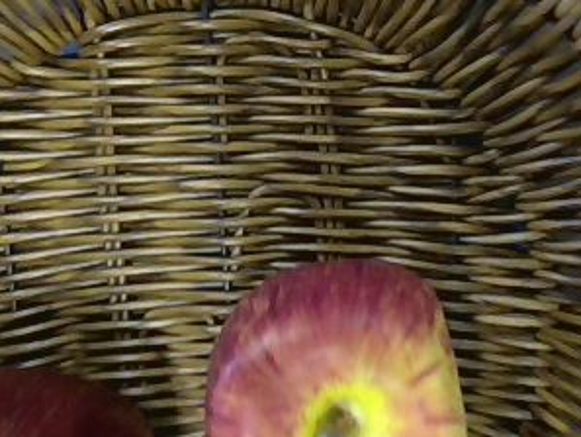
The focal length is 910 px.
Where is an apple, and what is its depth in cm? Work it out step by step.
Position in the image: (331, 404)
Edge pixels: (205, 424), (460, 395)
Apparent size = sqrt((460 - 205)^2 + (424 - 395)^2) = 257 px
True size: about 6.4 cm
Distance = focal length * true size / apparent size = 910 * 6.4 / 257 = 22.7 cm
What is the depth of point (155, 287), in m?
0.28
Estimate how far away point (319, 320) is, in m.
0.22
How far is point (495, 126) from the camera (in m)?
0.26
